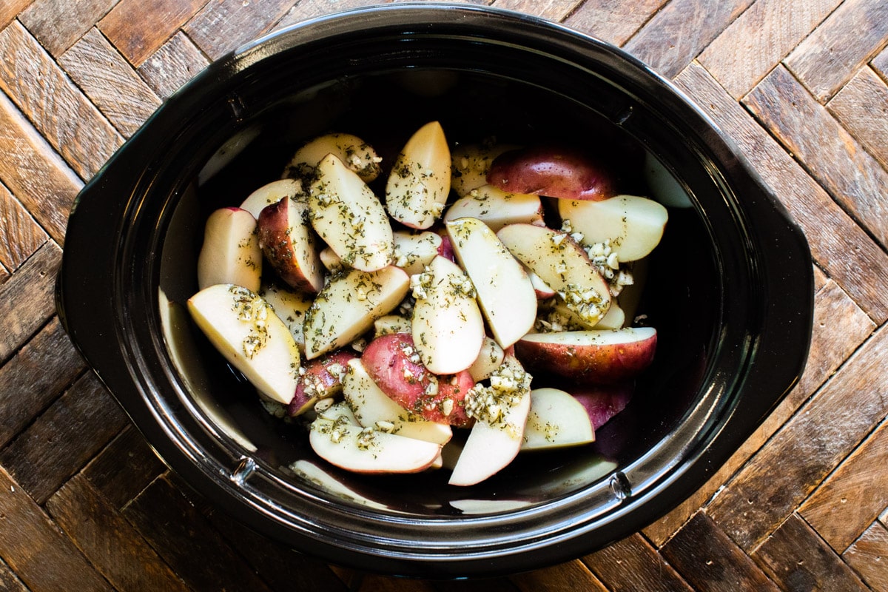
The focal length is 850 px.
**Question:** How far does the camera sit from the red potato near (x=590, y=353)?
**Answer:** 0.423 m.

**Question:** From where this photo was taken, how far away is pixel (x=466, y=331)?
**Answer:** 0.417 m.

**Question:** What is the direct line distance between pixel (x=351, y=42) and the red potato near (x=590, y=353)?
**Answer:** 0.188 m.

**Question:** More than 0.3 m between the camera and pixel (x=793, y=72)? Reply YES or NO.
**Answer:** YES.

**Question:** I want to know how far pixel (x=835, y=95) is from the camera.
**Answer:** 0.518 m.

**Question:** Say how far pixel (x=793, y=72) is from pixel (x=466, y=331).
**Answer:** 0.274 m.

